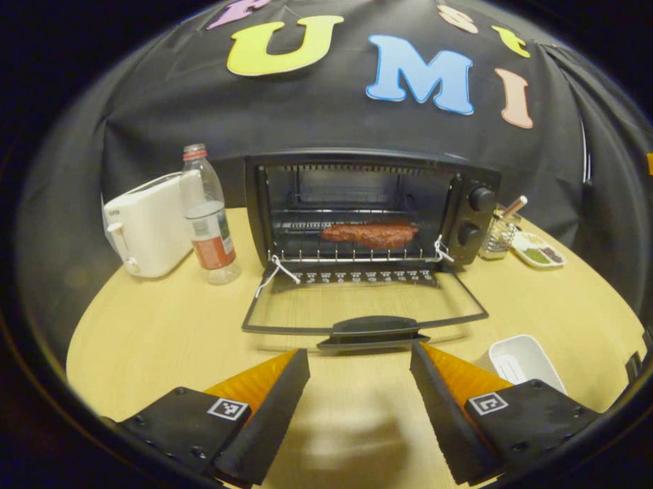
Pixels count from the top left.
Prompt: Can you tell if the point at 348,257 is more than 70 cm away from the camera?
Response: Nope

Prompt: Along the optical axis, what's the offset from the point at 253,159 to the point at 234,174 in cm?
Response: 32.9

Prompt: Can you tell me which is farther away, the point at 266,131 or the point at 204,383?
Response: point at 266,131

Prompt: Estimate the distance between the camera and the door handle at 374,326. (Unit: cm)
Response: 21.0

